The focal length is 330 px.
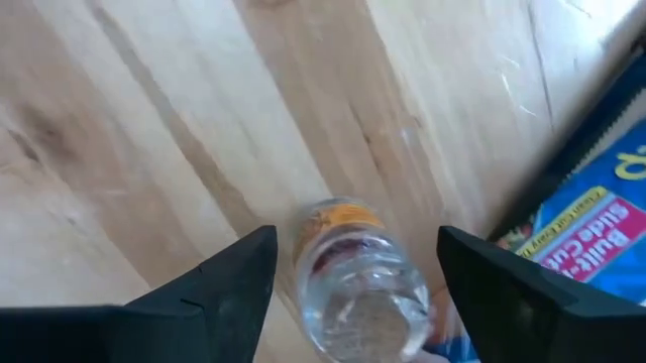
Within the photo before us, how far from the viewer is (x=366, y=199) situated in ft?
0.487

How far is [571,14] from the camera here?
5.55 inches

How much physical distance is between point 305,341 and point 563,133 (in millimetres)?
163

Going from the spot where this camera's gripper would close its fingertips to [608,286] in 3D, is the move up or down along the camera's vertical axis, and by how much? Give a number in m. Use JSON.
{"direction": "down", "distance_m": 0.021}

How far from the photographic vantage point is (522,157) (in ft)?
0.515

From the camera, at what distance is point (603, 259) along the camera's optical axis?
0.437 ft

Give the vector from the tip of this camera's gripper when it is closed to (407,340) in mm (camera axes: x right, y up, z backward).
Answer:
(12, -27, 14)

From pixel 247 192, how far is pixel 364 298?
0.070 m

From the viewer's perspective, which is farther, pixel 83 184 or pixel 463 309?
pixel 83 184

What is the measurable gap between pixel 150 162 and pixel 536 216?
177 mm

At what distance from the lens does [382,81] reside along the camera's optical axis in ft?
0.441

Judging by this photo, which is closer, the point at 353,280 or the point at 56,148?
the point at 353,280

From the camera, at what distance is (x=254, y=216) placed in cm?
14.1

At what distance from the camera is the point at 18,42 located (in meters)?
0.109

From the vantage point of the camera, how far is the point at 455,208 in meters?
0.158

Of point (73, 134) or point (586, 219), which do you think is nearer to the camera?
point (73, 134)

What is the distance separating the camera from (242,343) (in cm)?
7.7

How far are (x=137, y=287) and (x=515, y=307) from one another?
0.143 metres

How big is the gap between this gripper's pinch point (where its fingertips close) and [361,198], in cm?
4.1

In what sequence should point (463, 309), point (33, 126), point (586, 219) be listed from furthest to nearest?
point (586, 219) → point (33, 126) → point (463, 309)

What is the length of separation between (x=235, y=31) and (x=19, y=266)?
0.416 feet

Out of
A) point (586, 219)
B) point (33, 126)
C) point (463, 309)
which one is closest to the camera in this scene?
point (463, 309)

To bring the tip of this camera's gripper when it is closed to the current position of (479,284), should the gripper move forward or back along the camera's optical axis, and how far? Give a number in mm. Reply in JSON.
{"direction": "back", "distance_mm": 27}

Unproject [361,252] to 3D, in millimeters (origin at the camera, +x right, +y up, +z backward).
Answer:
(10, -22, -103)

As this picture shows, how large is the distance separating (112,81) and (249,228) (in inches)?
2.98

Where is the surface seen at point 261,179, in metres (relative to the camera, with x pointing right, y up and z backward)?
(-0.028, 0.002, -0.137)

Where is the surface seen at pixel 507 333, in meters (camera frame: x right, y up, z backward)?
(0.040, -0.033, -0.072)
